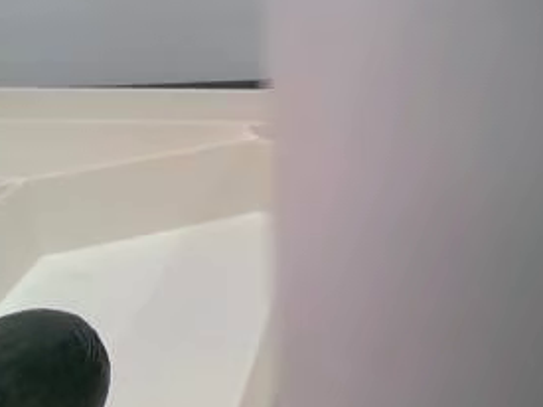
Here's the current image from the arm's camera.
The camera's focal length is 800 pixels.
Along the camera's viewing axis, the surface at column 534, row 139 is 5.5 cm out.
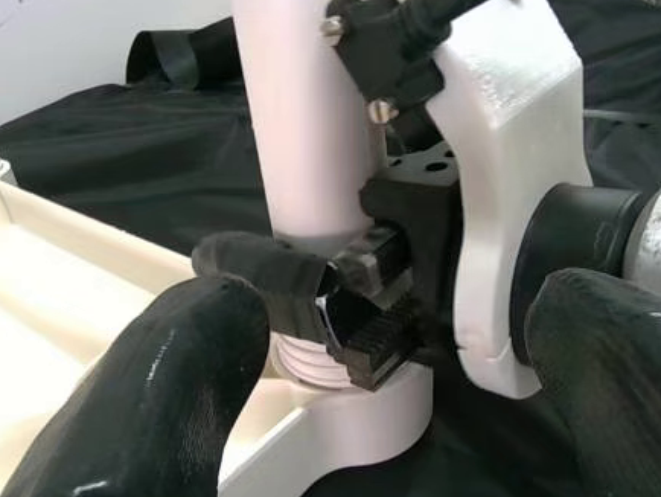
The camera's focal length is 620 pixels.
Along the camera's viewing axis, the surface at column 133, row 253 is 26.9 cm out.
